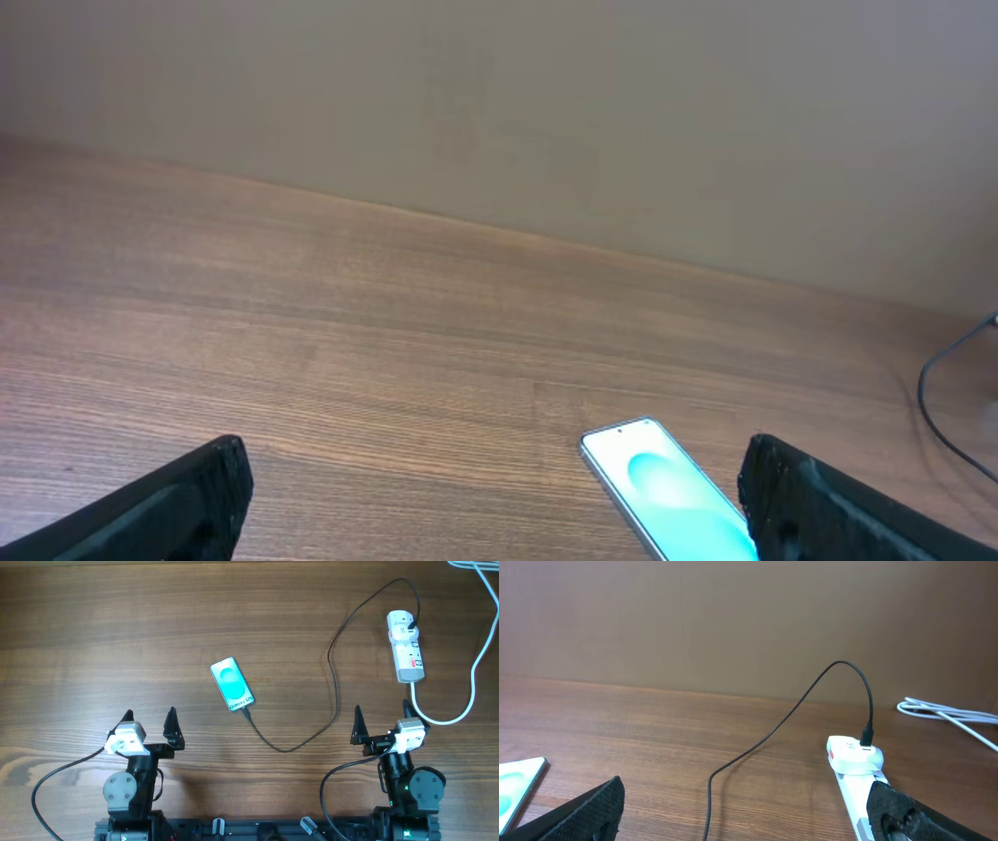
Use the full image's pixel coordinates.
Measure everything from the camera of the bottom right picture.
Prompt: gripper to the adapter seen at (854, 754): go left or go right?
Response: right

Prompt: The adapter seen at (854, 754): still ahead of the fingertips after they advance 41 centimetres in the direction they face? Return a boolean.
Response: false

